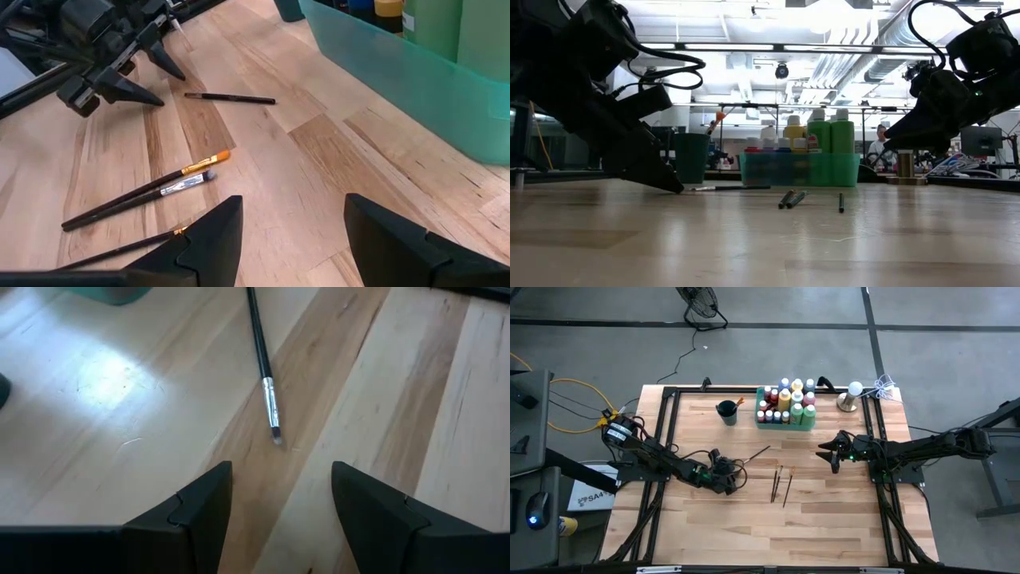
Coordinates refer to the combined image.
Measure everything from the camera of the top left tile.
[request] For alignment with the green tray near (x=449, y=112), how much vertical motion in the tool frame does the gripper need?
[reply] 1.6 cm up.
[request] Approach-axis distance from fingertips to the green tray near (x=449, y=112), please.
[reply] 8.3 cm.
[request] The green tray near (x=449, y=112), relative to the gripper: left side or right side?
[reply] Right.
